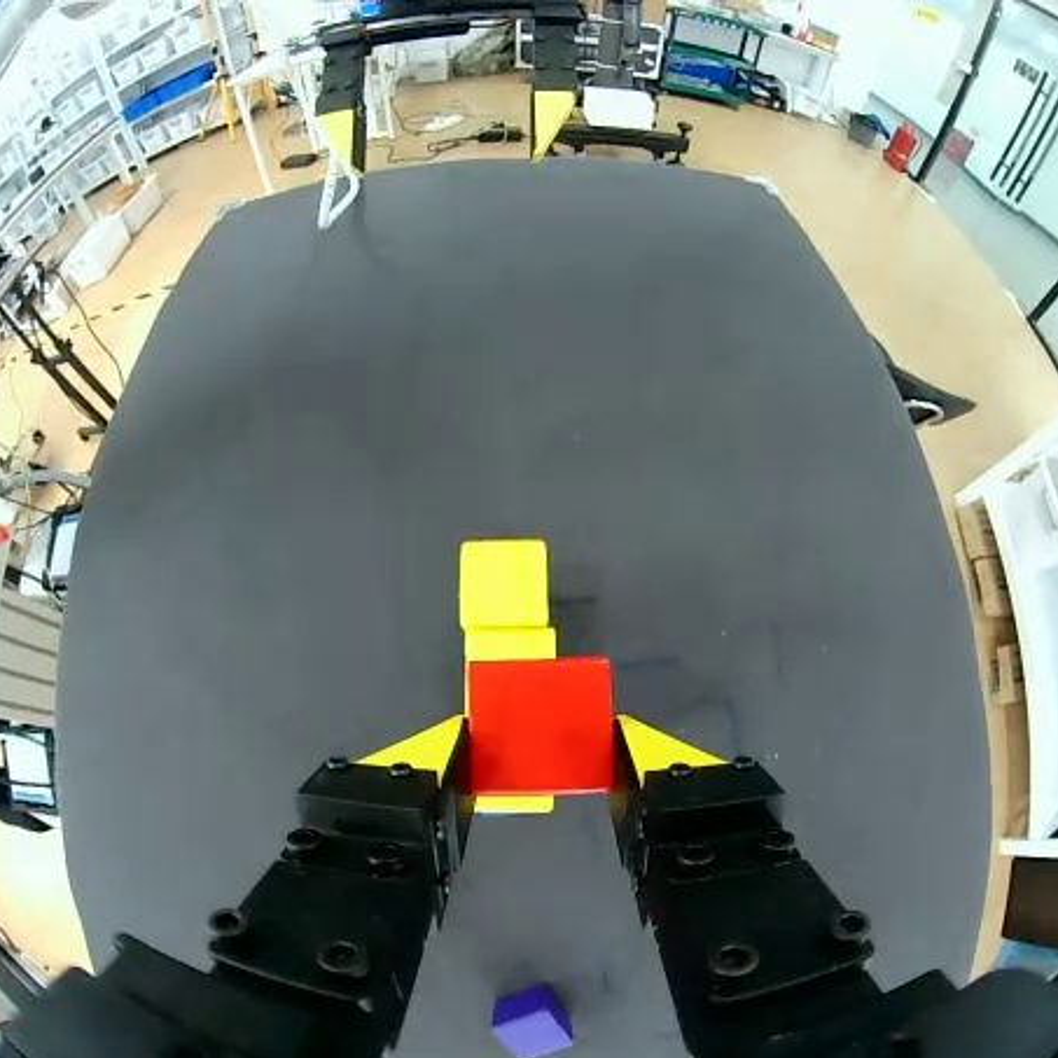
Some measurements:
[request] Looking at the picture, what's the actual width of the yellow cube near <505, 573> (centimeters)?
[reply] approximately 3.0 cm
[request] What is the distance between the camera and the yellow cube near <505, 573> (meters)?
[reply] approximately 0.169 m
